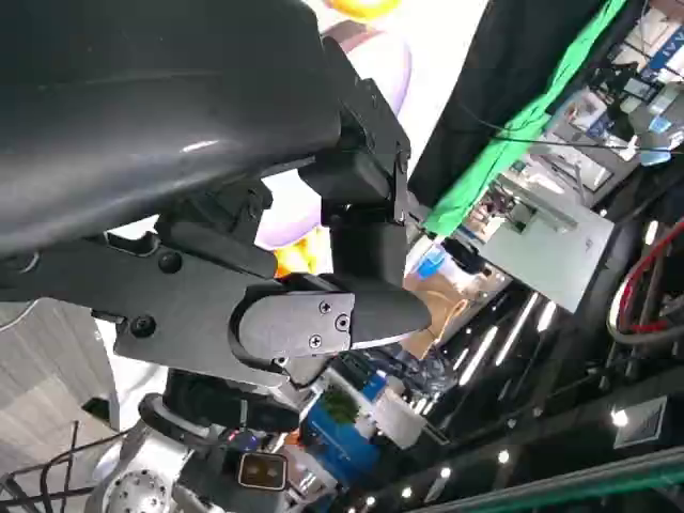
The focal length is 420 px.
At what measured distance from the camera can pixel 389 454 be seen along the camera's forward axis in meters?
5.452

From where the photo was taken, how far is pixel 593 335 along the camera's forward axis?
4.013m

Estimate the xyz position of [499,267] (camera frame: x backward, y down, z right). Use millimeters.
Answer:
(-1449, 33, 523)

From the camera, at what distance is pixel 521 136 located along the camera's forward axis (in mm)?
949

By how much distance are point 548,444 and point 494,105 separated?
10.965 ft

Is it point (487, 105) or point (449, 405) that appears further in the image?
point (449, 405)

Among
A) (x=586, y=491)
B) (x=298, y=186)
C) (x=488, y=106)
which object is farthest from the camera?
(x=586, y=491)

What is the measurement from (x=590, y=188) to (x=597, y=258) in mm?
4835

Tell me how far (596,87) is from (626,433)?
2.392 m

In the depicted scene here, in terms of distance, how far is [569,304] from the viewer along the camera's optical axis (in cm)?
135.2

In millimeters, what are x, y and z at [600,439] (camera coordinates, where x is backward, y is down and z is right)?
(-2931, 1285, 1777)

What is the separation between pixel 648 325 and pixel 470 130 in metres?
3.442

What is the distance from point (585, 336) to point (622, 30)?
3751 mm

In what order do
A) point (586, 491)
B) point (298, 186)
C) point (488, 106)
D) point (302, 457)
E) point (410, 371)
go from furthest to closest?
point (302, 457)
point (586, 491)
point (410, 371)
point (488, 106)
point (298, 186)

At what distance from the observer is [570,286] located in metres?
1.389

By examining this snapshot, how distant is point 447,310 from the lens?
1487mm

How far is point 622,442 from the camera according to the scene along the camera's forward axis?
260.8 cm

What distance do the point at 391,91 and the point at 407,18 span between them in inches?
2.39

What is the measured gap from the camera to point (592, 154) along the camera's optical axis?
5.608 meters

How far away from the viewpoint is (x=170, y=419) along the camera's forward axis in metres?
0.364

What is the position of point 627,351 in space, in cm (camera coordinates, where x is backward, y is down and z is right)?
(-341.0, 76.4, 229.3)

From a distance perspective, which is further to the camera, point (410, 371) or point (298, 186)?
point (410, 371)
